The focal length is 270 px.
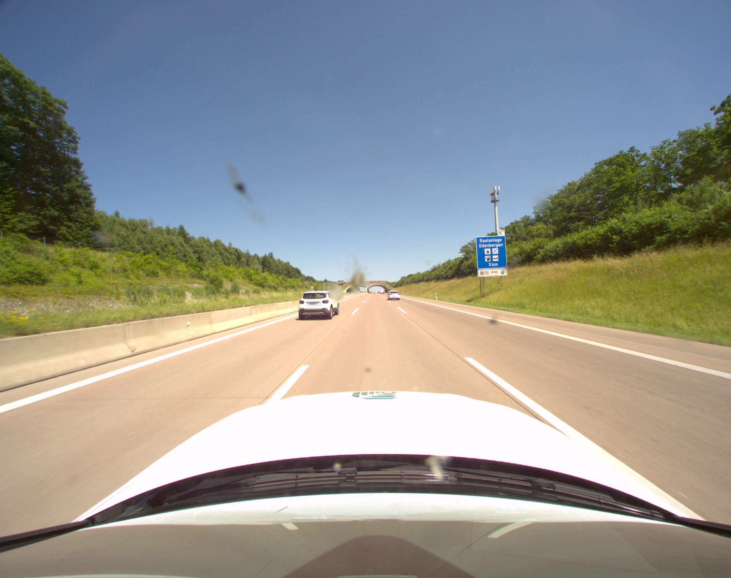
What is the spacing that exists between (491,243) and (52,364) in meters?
32.6

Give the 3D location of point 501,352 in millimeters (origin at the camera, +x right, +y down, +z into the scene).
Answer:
(3065, 1509, 6396)

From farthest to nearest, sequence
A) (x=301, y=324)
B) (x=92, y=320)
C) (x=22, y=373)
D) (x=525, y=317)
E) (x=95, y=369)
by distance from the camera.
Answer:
(x=525, y=317) > (x=301, y=324) > (x=92, y=320) > (x=95, y=369) > (x=22, y=373)

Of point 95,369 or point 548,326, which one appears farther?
point 548,326

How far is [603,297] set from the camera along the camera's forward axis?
15.1 m

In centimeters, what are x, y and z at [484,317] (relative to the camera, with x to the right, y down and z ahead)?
(599, 156, 1435)

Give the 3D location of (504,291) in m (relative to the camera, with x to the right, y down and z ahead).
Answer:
(13.89, 0.41, 28.48)

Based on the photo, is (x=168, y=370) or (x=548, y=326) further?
(x=548, y=326)

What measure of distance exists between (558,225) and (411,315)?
59047 mm

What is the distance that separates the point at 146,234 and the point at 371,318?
85.6 meters

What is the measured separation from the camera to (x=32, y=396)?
4150 mm

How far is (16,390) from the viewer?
442 centimetres

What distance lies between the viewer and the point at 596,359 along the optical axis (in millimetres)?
5747

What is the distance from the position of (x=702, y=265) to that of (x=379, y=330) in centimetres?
1616

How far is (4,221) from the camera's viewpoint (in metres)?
41.0

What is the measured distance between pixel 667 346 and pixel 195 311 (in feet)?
46.1

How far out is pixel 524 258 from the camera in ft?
118

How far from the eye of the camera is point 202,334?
376 inches

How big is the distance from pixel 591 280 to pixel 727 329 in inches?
392

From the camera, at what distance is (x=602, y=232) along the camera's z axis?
76.8ft

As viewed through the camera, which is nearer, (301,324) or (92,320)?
(92,320)

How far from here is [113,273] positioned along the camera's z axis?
133ft

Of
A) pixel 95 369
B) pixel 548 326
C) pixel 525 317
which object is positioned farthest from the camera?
pixel 525 317
